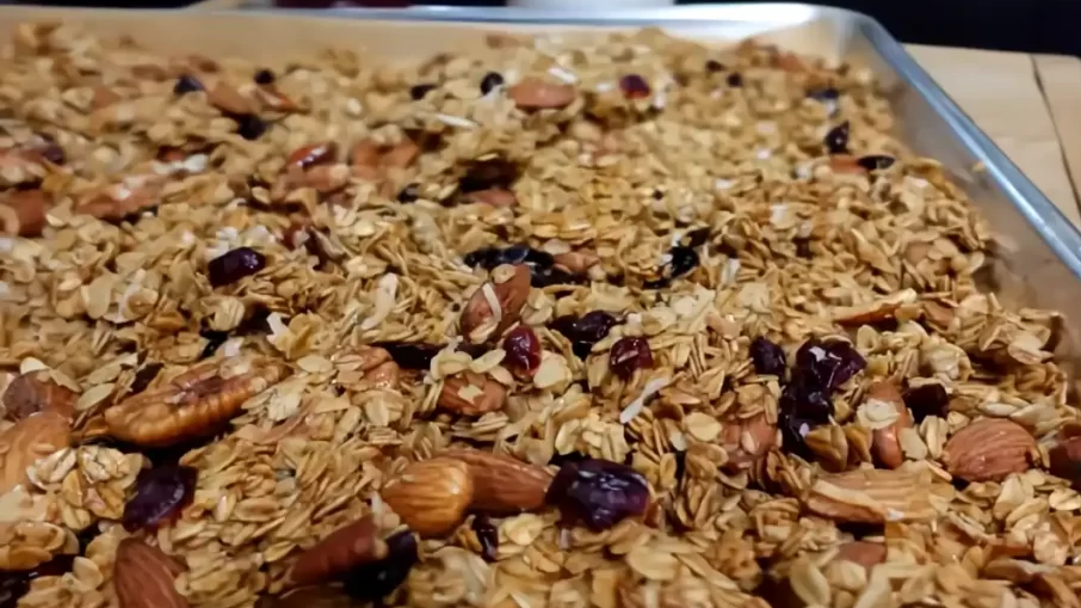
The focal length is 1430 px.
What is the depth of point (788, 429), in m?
0.270
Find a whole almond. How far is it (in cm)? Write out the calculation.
Pixel: (872, 496)
Endpoints: (802, 497), (932, 496)
Size in the image = √((932 − 802)² + (497 − 496)²) = 130 px
Actual size ≈ 2.3 cm
Depth = focal length × actual size ÷ size in the image = 1430 × 2.3 ÷ 130 = 25.3 cm
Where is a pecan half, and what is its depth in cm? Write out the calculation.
Pixel: (189, 403)
Endpoints: (110, 433), (277, 368)
Size in the image = √((277 − 110)² + (433 − 368)²) = 179 px
Actual size ≈ 3.4 cm
Depth = focal length × actual size ÷ size in the image = 1430 × 3.4 ÷ 179 = 27.2 cm
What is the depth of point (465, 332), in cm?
29.3
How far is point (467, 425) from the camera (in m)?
0.271
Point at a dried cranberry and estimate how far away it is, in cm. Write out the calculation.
Pixel: (598, 492)
Endpoints: (548, 490), (648, 496)
Size in the image = √((648 − 548)² + (496 − 490)²) = 100 px
Actual size ≈ 1.7 cm
Depth = focal length × actual size ÷ size in the image = 1430 × 1.7 ÷ 100 = 24.3 cm
